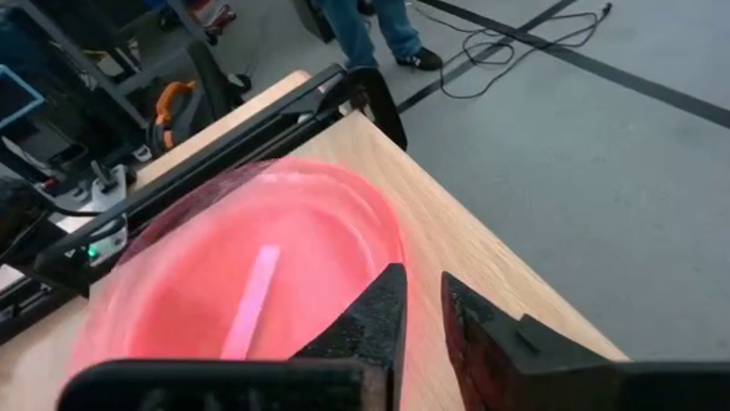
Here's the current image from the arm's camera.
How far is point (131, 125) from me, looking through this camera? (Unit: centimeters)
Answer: 230 cm
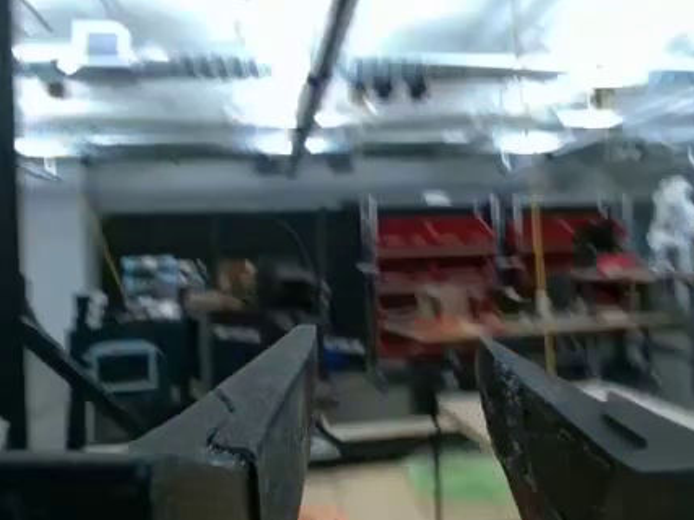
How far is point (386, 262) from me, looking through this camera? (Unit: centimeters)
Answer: 413 cm
